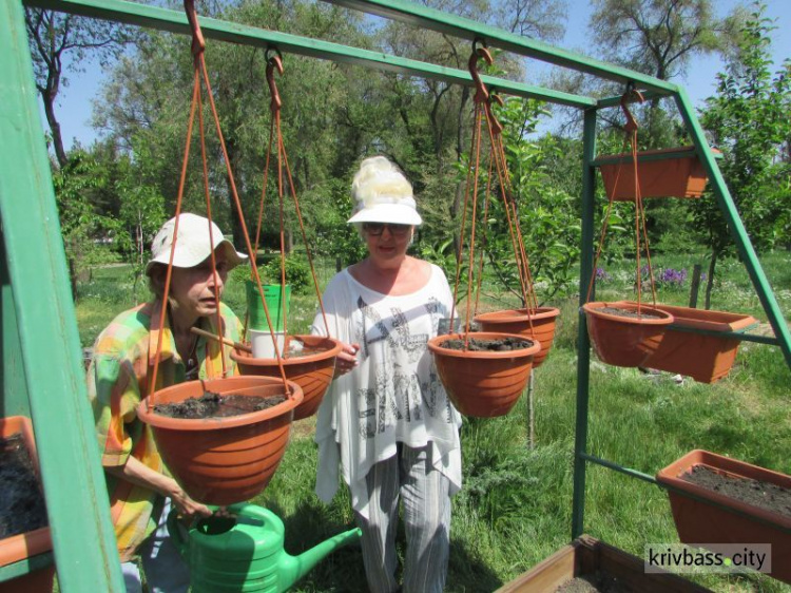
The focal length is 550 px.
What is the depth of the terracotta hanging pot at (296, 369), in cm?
133.9
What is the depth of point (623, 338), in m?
1.758
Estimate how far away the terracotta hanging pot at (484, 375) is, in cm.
142.7
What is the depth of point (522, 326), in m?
1.801
